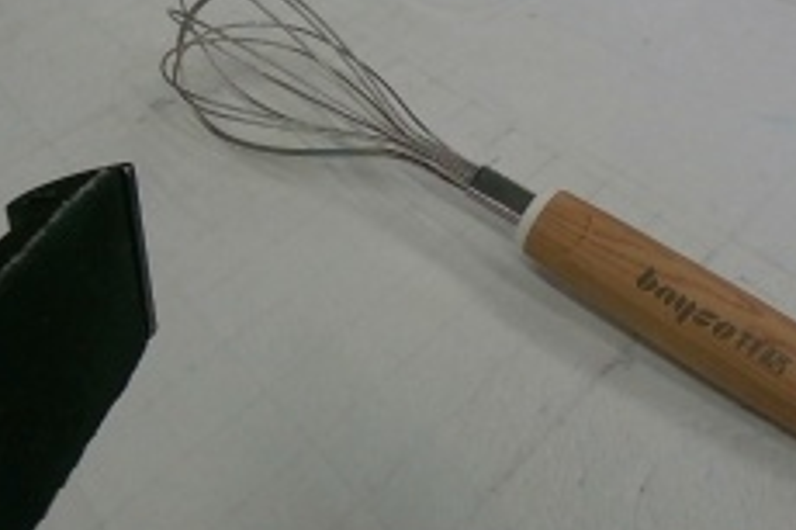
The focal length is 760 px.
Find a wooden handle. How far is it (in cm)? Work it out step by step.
Pixel: (680, 306)
Edges: (741, 402), (790, 323)
Apparent span = sqrt((790 - 741)^2 + (402 - 323)^2) = 93 px
Actual span: about 2.2 cm
Distance from the camera = focal length * actual span / apparent span = 760 * 2.2 / 93 = 18.0 cm
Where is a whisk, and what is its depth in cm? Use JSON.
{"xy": [282, 91], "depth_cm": 28.4}
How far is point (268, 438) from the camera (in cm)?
18.8
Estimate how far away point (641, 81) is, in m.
0.274
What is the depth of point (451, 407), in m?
0.190
